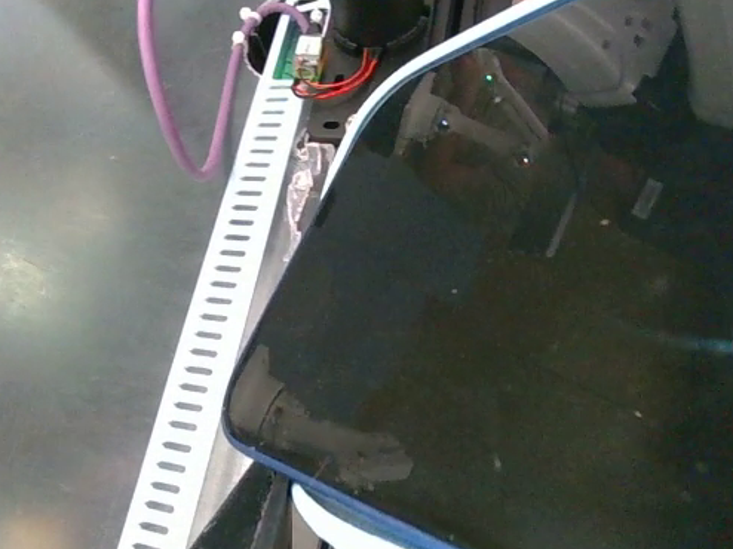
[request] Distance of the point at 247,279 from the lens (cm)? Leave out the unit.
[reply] 35.4
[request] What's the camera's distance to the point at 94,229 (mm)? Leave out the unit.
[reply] 392
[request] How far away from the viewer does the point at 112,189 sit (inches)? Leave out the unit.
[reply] 15.9
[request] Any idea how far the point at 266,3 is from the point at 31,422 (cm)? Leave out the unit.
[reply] 34.3
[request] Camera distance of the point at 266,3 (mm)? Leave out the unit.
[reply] 444
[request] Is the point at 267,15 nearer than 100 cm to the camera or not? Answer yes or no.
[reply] yes
